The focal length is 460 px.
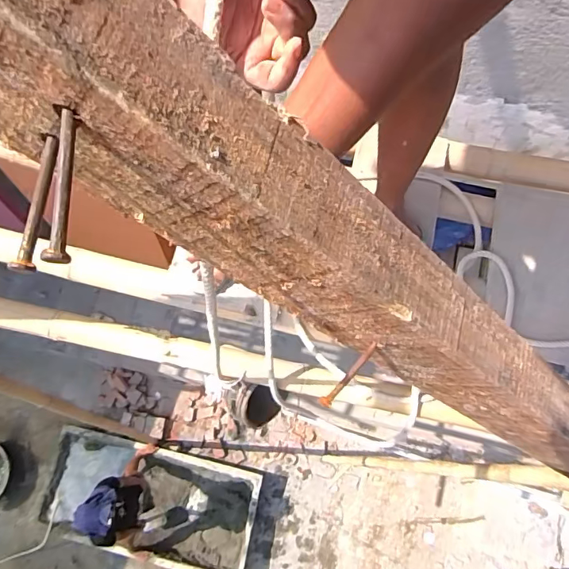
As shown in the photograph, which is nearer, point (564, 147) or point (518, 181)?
point (518, 181)

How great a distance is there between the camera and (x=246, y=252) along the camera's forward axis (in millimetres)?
177

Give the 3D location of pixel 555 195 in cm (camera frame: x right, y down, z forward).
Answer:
(61.3, -19.9, 109.9)

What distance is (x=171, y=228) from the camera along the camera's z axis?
17.3 cm

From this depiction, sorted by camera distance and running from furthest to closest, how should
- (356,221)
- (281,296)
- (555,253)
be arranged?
1. (555,253)
2. (281,296)
3. (356,221)

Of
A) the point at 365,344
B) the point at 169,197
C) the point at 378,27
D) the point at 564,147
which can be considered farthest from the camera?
the point at 564,147

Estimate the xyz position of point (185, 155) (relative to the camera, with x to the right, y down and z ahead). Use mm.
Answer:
(-28, -36, 130)

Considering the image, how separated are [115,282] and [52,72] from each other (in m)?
0.903

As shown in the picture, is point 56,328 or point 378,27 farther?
point 56,328

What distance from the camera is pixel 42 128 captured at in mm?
133

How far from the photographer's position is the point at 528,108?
4.131 feet

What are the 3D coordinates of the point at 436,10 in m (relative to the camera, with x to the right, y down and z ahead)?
(0.094, -0.170, 0.306)

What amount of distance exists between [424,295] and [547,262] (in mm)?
979

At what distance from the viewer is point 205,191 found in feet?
0.473

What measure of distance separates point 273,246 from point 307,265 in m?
0.016

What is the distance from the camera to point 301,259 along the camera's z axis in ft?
0.561

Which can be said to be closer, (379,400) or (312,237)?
(312,237)

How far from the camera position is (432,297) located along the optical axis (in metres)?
0.212

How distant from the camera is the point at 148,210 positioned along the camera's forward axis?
0.538 ft

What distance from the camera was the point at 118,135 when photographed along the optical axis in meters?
0.128

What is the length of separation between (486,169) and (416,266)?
108.2 cm

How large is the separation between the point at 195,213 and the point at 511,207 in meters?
1.092

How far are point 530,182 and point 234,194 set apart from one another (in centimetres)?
118.4
